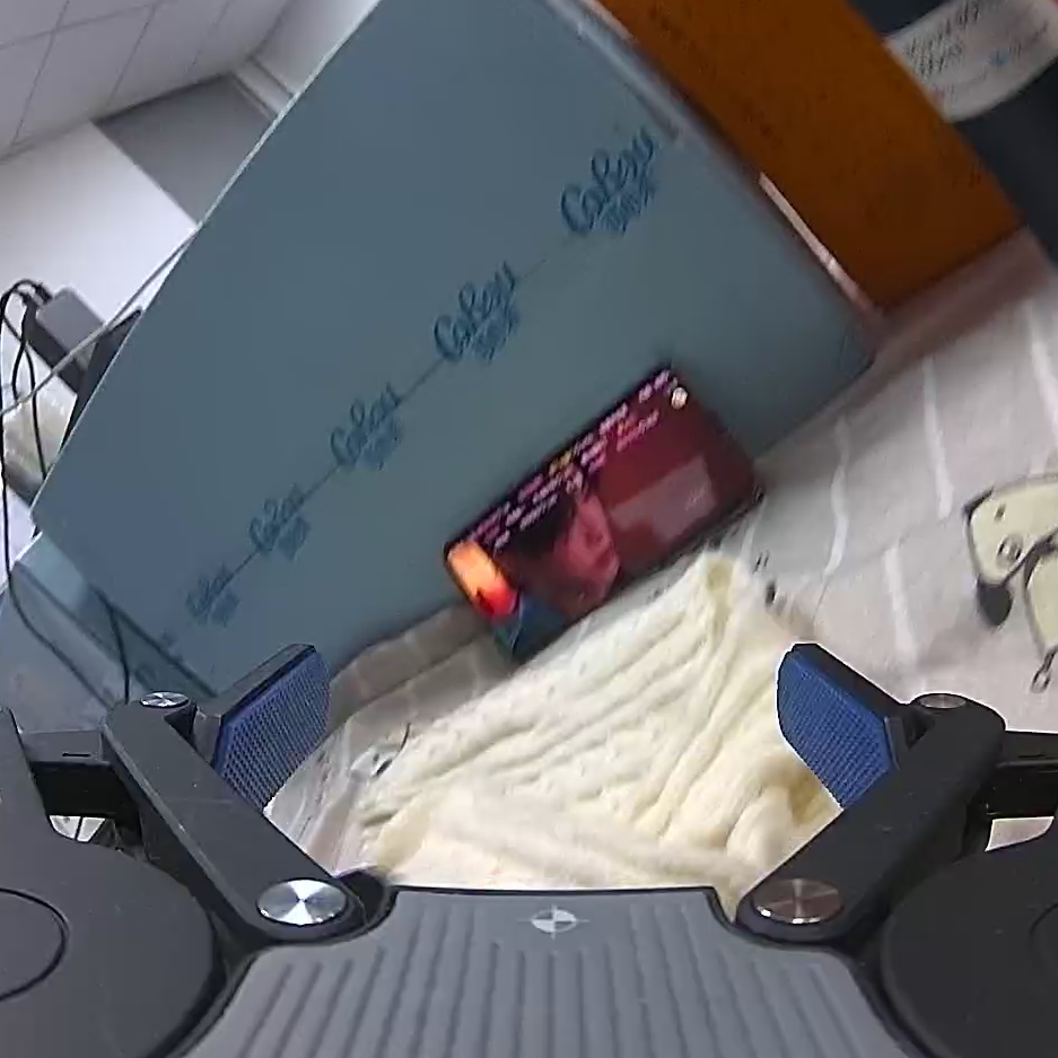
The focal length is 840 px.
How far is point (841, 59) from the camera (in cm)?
32.4
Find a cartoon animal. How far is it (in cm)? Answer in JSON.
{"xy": [1017, 522], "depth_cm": 18.1}
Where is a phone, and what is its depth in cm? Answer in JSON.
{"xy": [654, 475], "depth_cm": 36.5}
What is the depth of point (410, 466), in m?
0.42
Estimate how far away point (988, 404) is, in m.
0.26
